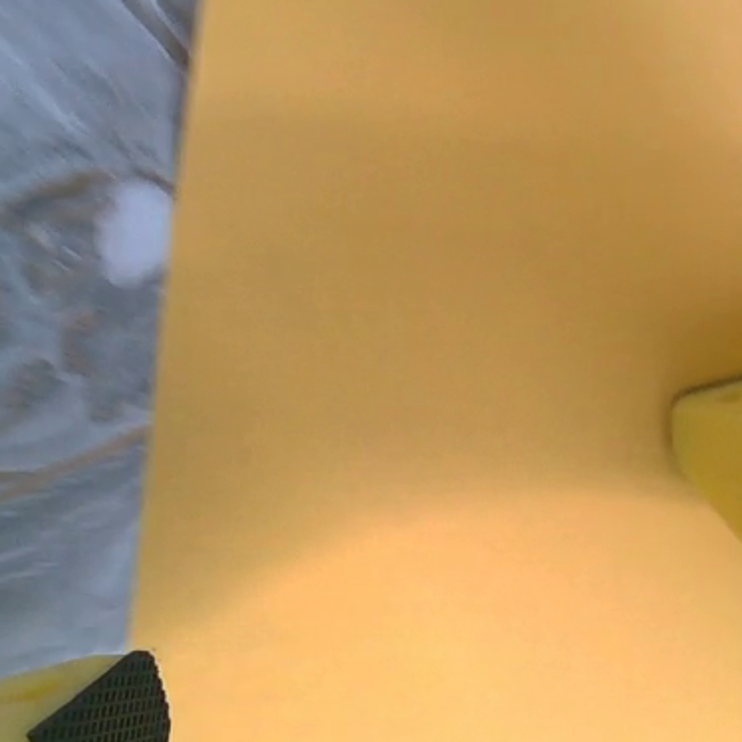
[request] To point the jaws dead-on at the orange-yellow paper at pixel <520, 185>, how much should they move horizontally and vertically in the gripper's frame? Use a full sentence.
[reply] Getting the TCP in line with the orange-yellow paper at pixel <520, 185> takes 5 millimeters right and 43 millimeters up.
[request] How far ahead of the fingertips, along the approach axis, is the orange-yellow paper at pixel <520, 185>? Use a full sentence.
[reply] In the gripper's forward direction, the gap from the tips to the orange-yellow paper at pixel <520, 185> measures 96 millimeters.
